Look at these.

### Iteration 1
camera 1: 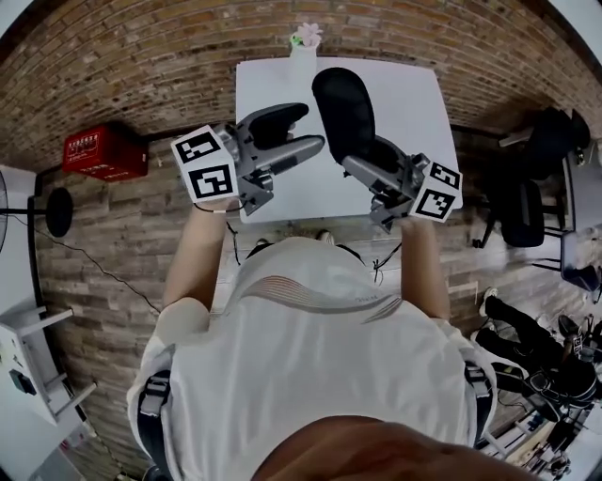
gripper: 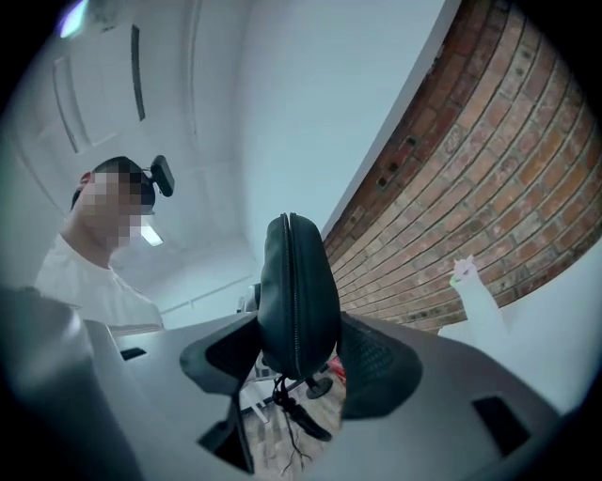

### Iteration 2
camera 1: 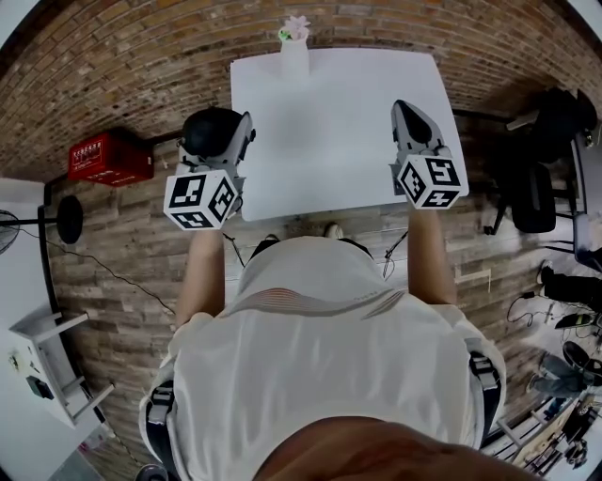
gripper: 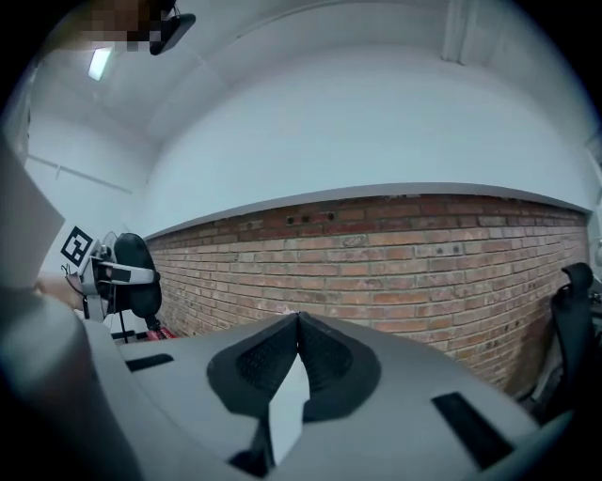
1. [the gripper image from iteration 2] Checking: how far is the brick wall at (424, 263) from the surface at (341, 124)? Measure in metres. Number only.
0.67
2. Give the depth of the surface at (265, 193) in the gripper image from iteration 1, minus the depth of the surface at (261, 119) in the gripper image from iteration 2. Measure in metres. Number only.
0.50
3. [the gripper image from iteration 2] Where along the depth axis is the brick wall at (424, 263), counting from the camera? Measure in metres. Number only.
0.45
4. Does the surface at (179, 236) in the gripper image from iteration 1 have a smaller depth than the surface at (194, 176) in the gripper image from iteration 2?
No.
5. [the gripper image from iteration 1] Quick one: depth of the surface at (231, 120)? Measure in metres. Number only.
1.25
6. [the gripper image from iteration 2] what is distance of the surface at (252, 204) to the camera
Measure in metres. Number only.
0.60
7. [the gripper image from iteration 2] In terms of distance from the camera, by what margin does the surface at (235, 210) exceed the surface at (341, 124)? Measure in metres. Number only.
0.18
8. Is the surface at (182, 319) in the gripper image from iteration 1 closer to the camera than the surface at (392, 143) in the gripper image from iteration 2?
No.
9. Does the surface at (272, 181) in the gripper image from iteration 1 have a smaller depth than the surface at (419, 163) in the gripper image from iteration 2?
No.
